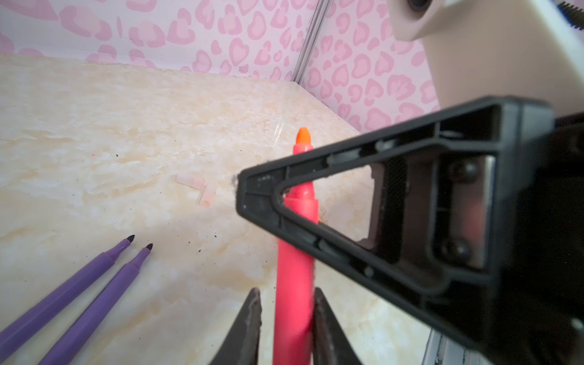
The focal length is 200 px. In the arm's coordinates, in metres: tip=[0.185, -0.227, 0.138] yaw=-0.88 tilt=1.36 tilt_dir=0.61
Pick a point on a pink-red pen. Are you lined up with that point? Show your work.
Pink-red pen: pixel (293, 268)
Where the gripper would land if it went straight down: (282, 300)
Offset right in the image ≈ -0.006 m, ignoring height (the point only appears right of the landing spot because of the viewpoint)
Offset up in the image ≈ -0.001 m
Image right, in the arm's axes = (cos(yaw), sin(yaw)) = (cos(-0.88), sin(-0.88)) = (0.637, -0.771)
Image up, in the arm's axes = (-sin(yaw), cos(yaw)) = (0.771, 0.637)
Move = offset right × image right + offset up × image up = -0.006 × (0.637, -0.771) + (-0.001) × (0.771, 0.637) = (-0.005, 0.004) m
Target = tip + move = (0.185, -0.227) + (-0.005, 0.004) = (0.180, -0.223) m
Length of the move = √((-0.005)² + 0.004²) = 0.006 m
Lined up (within 0.02 m)? 0.006 < 0.02, so yes
